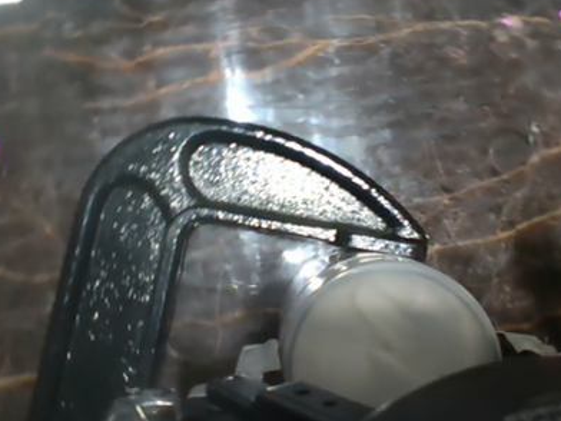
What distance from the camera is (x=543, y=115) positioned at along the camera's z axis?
27.5 cm

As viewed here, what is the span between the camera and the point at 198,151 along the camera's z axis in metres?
0.26

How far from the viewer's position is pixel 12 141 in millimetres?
270

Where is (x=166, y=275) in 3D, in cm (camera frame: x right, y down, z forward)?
(-4.6, 2.6, 26.1)

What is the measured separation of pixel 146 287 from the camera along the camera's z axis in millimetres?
259

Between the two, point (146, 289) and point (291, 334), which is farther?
point (146, 289)

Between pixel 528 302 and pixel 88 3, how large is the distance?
0.22 metres

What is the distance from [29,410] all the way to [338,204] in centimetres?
14.7

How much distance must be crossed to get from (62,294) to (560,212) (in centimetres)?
20.7

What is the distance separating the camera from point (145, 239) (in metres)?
0.26

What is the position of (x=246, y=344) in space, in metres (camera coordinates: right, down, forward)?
(-0.014, 0.056, 0.269)

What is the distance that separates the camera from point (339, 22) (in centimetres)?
27.4

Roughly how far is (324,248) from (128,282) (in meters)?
0.08

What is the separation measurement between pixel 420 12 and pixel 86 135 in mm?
150

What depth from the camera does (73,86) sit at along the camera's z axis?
27.1cm

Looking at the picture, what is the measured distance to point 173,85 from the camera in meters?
0.27

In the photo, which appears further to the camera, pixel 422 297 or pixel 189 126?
pixel 189 126

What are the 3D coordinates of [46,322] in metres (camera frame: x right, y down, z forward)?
(-0.097, 0.047, 0.269)

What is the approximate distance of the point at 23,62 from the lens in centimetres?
27.1

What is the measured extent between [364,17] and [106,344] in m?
0.17

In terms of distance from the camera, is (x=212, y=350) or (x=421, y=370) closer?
(x=421, y=370)
